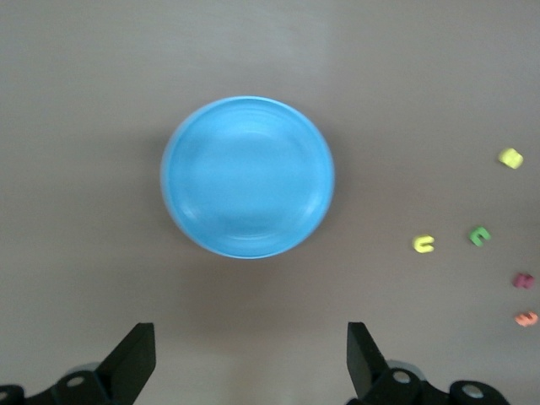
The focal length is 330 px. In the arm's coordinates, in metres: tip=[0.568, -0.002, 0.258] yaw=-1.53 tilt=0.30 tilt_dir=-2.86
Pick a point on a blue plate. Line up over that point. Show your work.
Blue plate: pixel (248, 168)
Spot straight below the gripper: (248, 181)
Error right in the picture: about 0.001 m
Error up in the picture: about 0.017 m
Picture right, in the arm's axes = (cos(yaw), sin(yaw)) = (cos(-1.53), sin(-1.53)) = (0.041, -0.999)
Picture up, in the arm's axes = (-sin(yaw), cos(yaw)) = (0.999, 0.041)
Move = error right * picture right + error up * picture up = 0.001 * (0.041, -0.999) + 0.017 * (0.999, 0.041) = (0.017, 0.000) m
Goal = tip + move = (0.568, -0.002) + (0.017, 0.000) = (0.585, -0.002) m
Distance to move = sqrt(0.017^2 + 0.000^2) = 0.017 m
Already lined up (within 0.02 m)? 0.017 < 0.02, so yes
